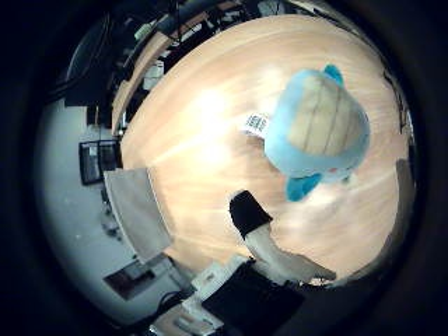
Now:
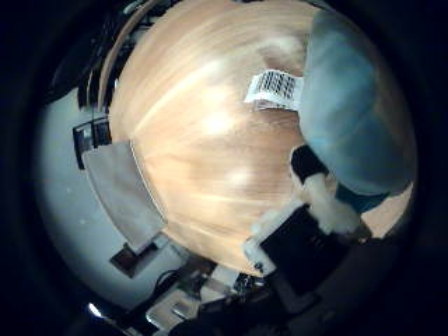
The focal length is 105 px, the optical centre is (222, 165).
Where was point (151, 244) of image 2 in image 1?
[148, 270]
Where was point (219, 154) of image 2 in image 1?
[219, 180]
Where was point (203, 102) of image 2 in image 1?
[210, 149]
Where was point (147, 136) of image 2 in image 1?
[166, 166]
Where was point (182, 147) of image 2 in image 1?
[195, 176]
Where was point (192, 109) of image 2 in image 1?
[203, 153]
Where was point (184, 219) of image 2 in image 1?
[191, 233]
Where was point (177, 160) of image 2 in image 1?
[190, 184]
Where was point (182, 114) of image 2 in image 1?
[196, 154]
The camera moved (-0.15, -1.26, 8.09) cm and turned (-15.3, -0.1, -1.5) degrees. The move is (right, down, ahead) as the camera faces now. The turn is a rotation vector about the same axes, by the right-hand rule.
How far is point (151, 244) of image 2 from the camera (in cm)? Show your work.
In image 1: (148, 270)
Lens distortion: too large to triangulate
Depth ≈ 217.3 cm
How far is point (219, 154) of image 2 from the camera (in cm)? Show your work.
In image 1: (219, 180)
Lens distortion: small
With the camera's turn undone = (219, 180) rotated by (15.3, 0.1, 1.5) degrees = (219, 152)
Parallax in y = 152 − 154 = -2 px, too small to triangulate
Depth ≈ 12.1 cm
